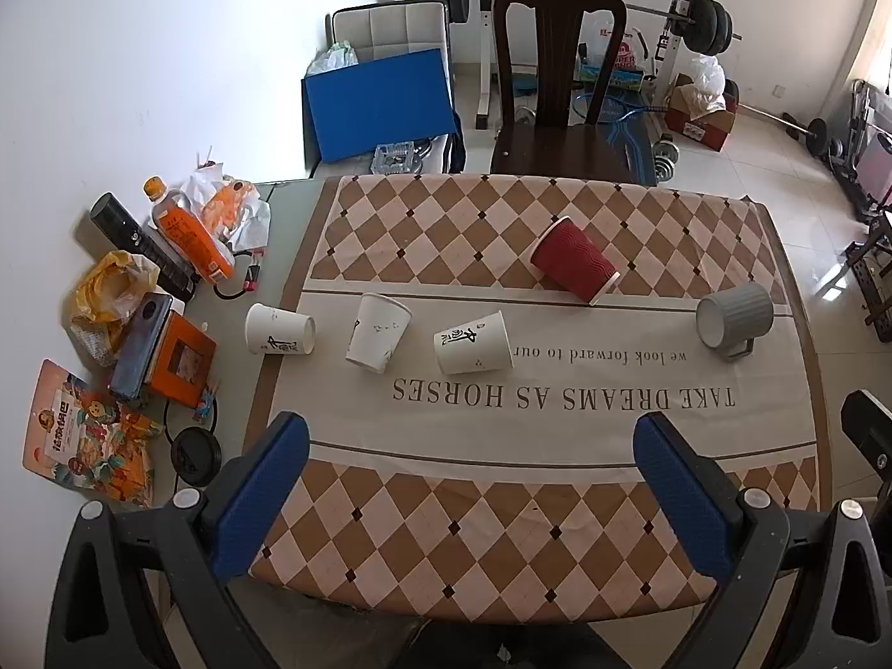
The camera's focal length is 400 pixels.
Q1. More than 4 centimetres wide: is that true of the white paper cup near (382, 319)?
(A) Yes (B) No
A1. A

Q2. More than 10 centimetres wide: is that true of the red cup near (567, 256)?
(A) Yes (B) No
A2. B

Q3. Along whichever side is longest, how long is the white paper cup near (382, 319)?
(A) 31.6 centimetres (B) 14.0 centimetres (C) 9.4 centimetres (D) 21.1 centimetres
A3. C

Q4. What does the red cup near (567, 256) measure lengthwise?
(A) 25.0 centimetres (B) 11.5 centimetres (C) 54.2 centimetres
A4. B

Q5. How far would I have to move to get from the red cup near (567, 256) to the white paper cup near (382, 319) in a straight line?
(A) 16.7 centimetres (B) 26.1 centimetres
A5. B

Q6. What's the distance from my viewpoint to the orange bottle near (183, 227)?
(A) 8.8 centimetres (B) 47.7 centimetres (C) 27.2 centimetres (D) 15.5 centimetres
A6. B

